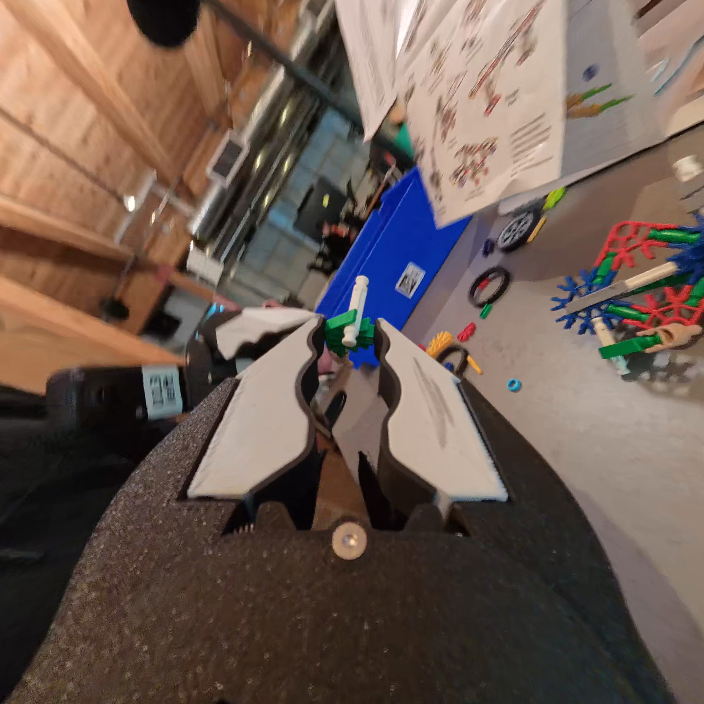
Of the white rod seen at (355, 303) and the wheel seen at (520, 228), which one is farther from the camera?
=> wheel
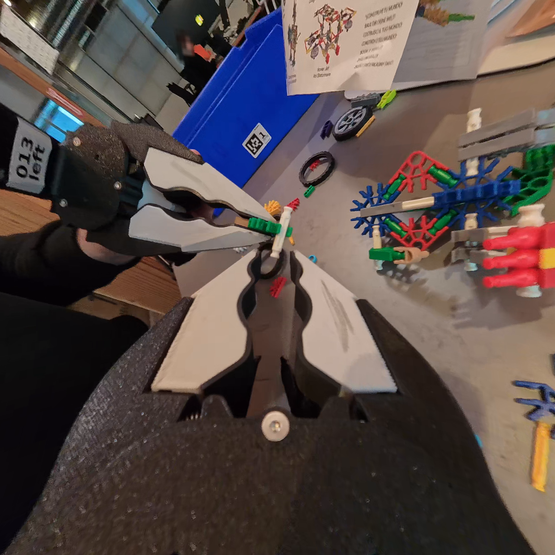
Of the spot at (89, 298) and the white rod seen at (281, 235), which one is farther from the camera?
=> spot at (89, 298)
